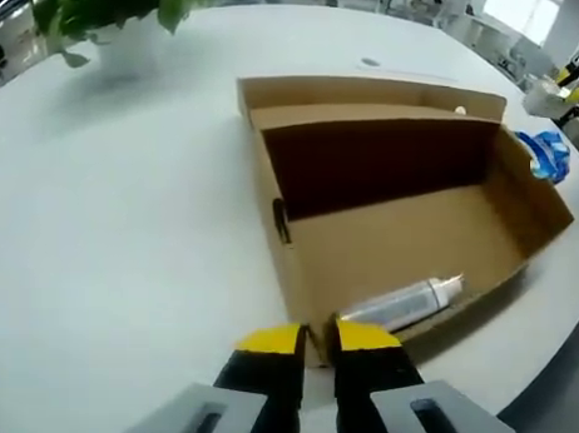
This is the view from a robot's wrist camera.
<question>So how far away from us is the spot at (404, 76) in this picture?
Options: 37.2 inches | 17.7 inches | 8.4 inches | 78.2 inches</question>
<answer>17.7 inches</answer>
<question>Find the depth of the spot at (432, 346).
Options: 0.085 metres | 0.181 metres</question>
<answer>0.181 metres</answer>
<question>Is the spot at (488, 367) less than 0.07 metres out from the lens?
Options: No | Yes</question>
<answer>No</answer>
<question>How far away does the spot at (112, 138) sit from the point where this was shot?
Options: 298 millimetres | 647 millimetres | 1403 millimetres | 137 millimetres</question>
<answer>298 millimetres</answer>
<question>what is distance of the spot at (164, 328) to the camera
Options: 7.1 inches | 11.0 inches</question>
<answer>7.1 inches</answer>
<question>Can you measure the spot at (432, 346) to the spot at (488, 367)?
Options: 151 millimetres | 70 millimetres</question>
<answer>70 millimetres</answer>
